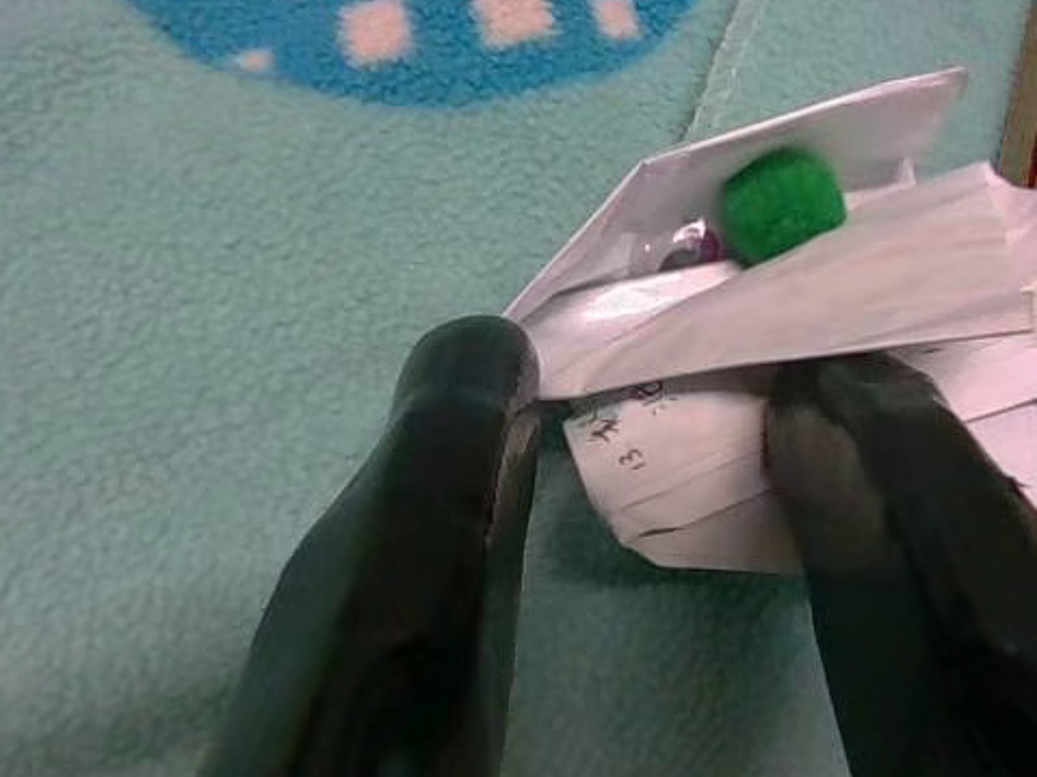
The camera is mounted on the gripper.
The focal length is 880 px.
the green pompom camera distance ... 11.4 cm
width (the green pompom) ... 1.7 cm
